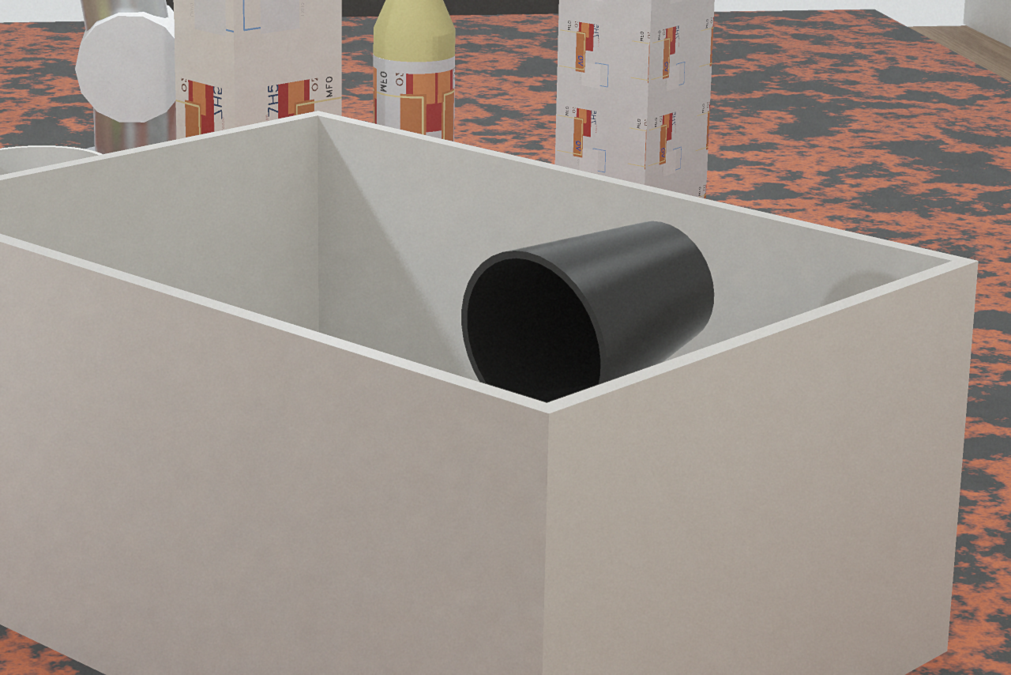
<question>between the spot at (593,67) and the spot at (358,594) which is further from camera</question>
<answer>The spot at (593,67)</answer>
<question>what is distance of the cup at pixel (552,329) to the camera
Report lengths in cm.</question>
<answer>98.2 cm</answer>
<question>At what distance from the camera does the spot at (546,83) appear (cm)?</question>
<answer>213.2 cm</answer>
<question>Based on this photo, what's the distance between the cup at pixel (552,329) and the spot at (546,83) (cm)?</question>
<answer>117.1 cm</answer>
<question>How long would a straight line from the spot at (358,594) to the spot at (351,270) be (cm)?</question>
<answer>36.4 cm</answer>
